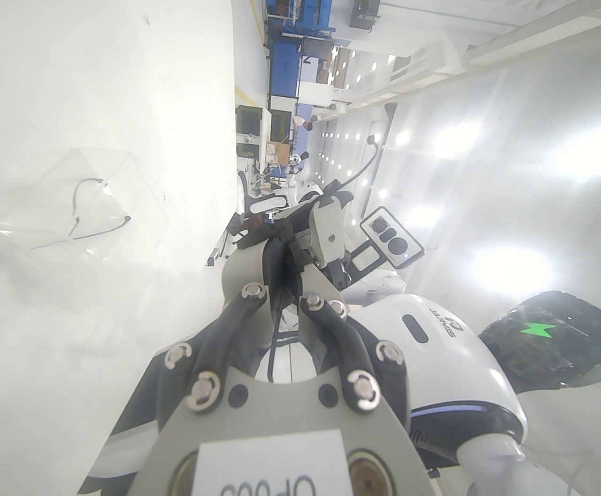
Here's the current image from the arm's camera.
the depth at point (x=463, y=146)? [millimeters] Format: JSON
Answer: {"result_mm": 3918}
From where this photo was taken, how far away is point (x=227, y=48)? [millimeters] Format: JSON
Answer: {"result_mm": 549}
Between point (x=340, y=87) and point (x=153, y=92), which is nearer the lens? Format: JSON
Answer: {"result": "point (x=153, y=92)"}
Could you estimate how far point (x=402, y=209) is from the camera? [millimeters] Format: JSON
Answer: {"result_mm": 5110}
